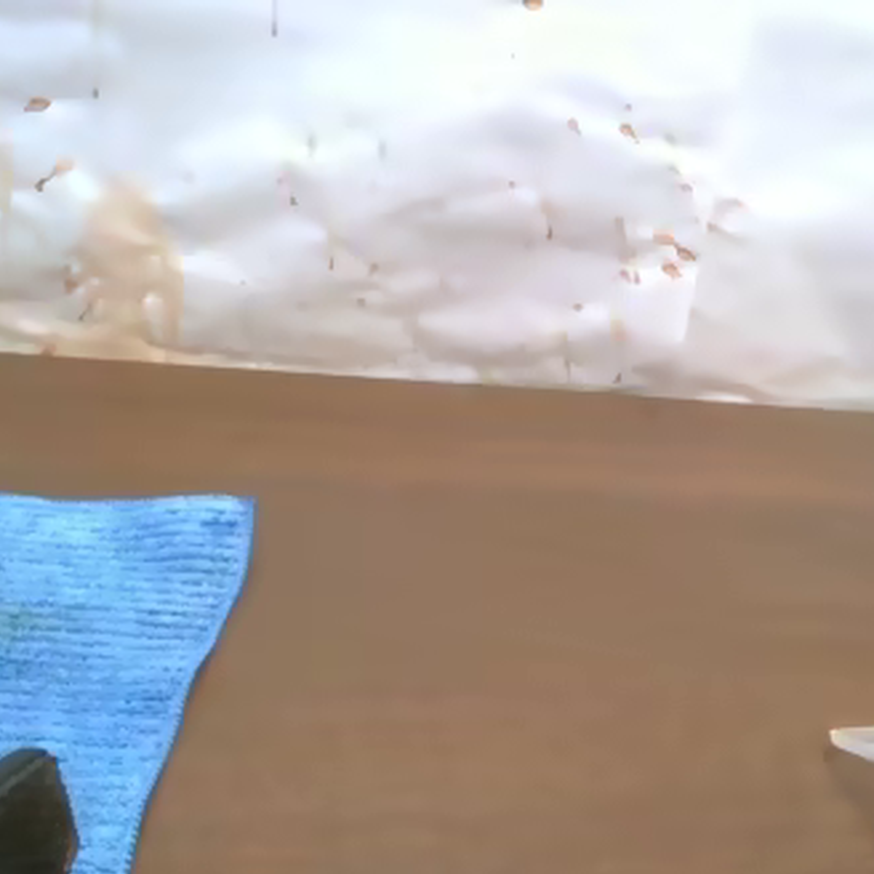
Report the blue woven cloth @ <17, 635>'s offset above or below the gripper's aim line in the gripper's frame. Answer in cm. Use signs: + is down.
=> 13.6
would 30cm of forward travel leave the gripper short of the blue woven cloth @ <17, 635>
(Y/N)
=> N
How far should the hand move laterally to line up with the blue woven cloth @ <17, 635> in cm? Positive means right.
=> -19.4
